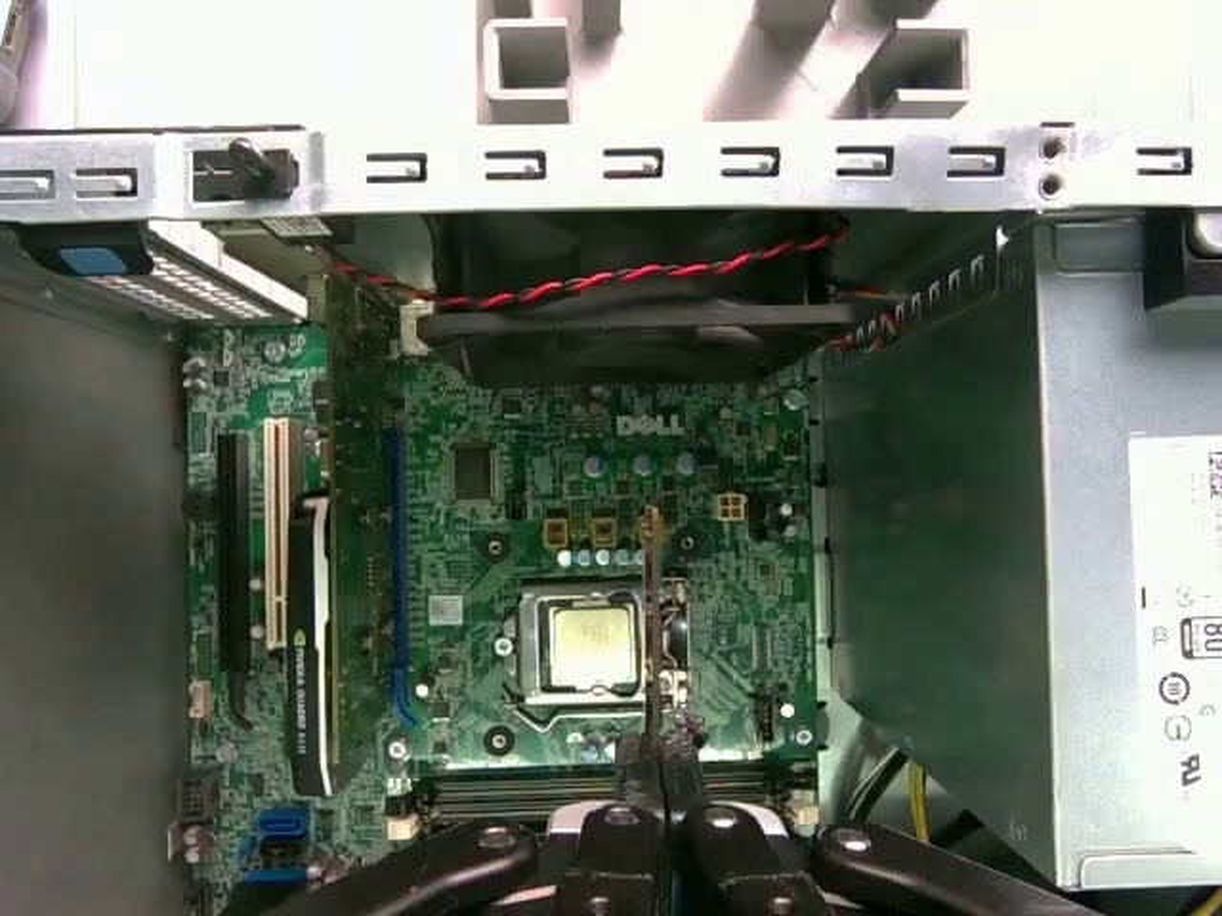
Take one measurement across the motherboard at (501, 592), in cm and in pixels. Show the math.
Physical size ≈ 24.4 cm
Edge pixels: (189, 592), (814, 592)
Size in the image = 814 − 189 = 625 px
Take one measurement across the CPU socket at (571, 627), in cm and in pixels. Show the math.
Physical size ≈ 4.8 cm
Edge pixels: (571, 581), (571, 705)
Size in the image = 705 − 581 = 124 px
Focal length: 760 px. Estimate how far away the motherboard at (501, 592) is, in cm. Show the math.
Depth = focal length × physical size ÷ size in the image = 760 × 24.4 ÷ 625 = 29.7 cm
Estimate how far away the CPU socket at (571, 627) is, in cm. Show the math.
Depth = focal length × physical size ÷ size in the image = 760 × 4.8 ÷ 124 = 29.4 cm
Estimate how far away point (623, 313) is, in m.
0.154
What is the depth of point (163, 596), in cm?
28.1
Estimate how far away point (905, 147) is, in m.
0.143
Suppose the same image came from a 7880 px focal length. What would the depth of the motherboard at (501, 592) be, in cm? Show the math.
Depth = focal length × physical size ÷ size in the image = 7880 × 24.4 ÷ 625 = 307.6 cm
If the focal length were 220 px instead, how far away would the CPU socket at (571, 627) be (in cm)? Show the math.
Depth = focal length × physical size ÷ size in the image = 220 × 4.8 ÷ 124 = 8.5 cm
